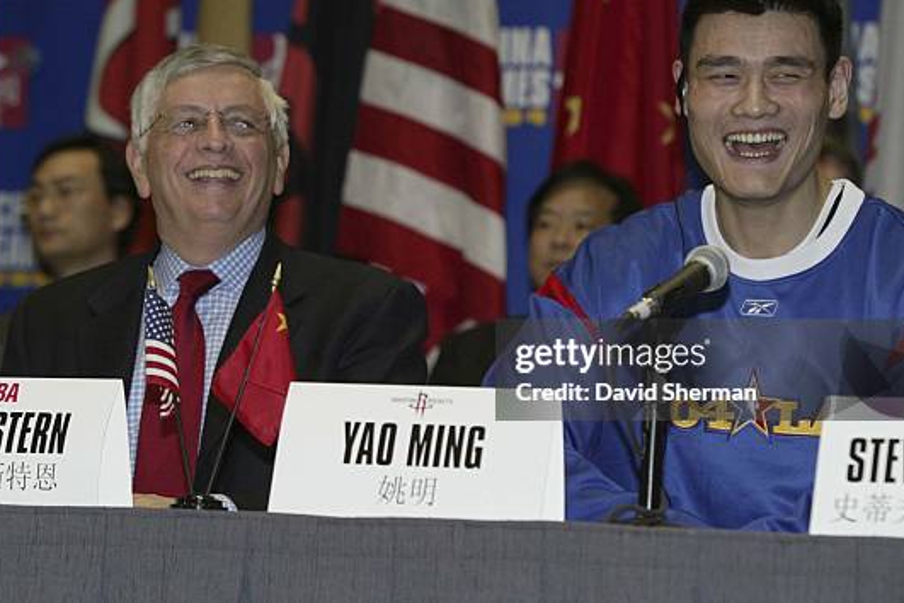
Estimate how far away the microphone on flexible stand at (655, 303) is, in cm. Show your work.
Endpoints: (706, 244), (630, 522)
Actual size ≈ 38.7 cm
Apparent size = sqrt((706 - 630)^2 + (522 - 244)^2) = 288 px
Focal length ≈ 3370 px
Depth = focal length * actual size / apparent size = 3370 * 38.7 / 288 = 452.8 cm
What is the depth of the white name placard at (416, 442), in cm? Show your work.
Endpoints: (275, 448), (563, 455)
Actual size ≈ 37.9 cm
Apparent size = sqrt((563 - 275)^2 + (455 - 448)^2) = 288 px
Depth = focal length * actual size / apparent size = 3370 * 37.9 / 288 = 443.5 cm
